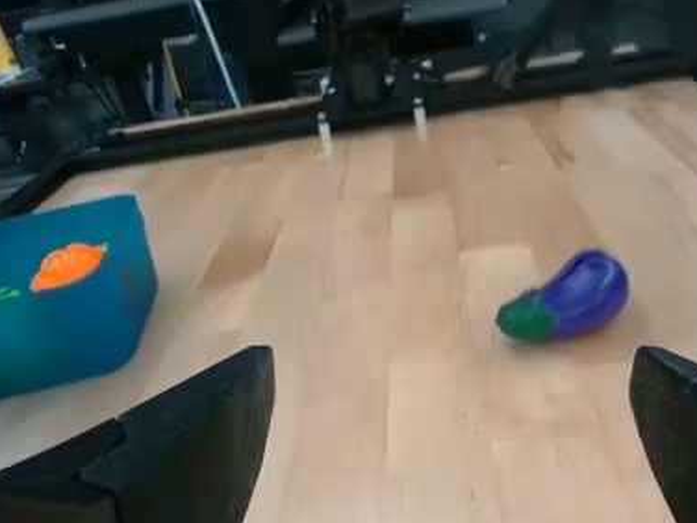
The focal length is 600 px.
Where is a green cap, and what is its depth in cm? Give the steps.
Position in the image: (525, 318)
Opposite edges: (514, 299), (535, 342)
Span in pixels = √((535 - 514)² + (342 - 299)²) = 48 px
True span ≈ 2.4 cm
Depth = focal length · true span / span in pixels = 600 · 2.4 / 48 = 30.0 cm
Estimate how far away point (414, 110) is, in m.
0.654
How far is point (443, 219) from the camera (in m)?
0.456
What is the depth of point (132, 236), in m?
0.393
